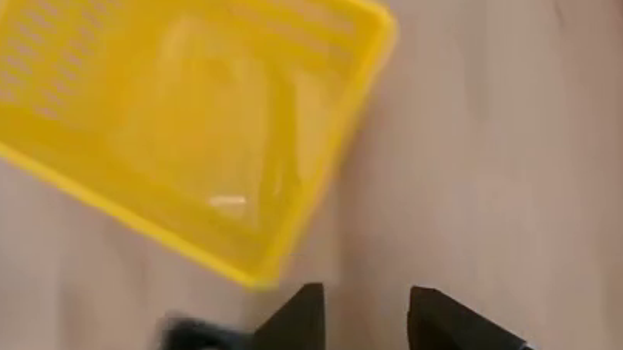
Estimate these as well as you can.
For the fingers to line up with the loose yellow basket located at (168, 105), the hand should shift 3.5 in to the left.
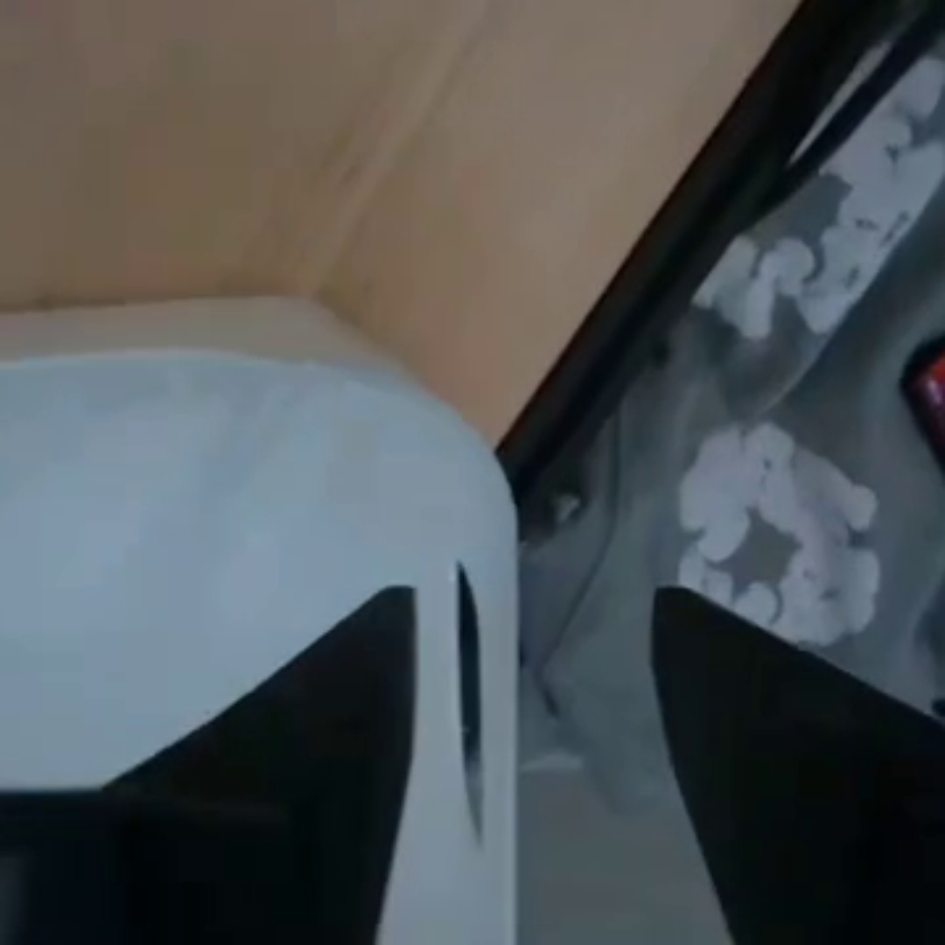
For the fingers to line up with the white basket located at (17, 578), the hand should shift 4.4 in to the left.
